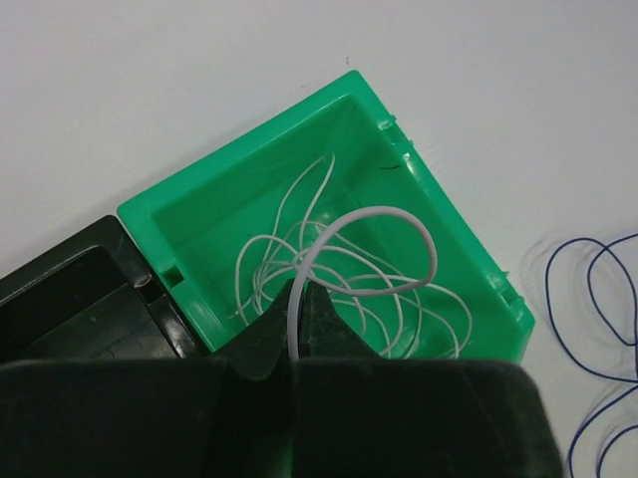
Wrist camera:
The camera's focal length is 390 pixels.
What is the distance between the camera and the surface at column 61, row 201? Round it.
about 9 in
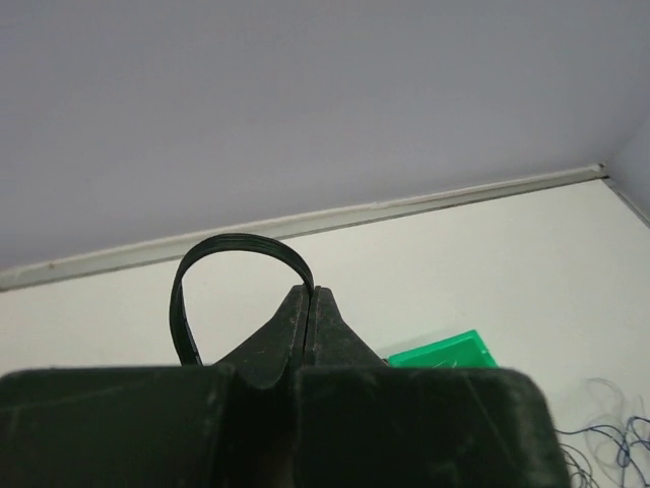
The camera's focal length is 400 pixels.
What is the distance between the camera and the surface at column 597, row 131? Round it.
about 29 in
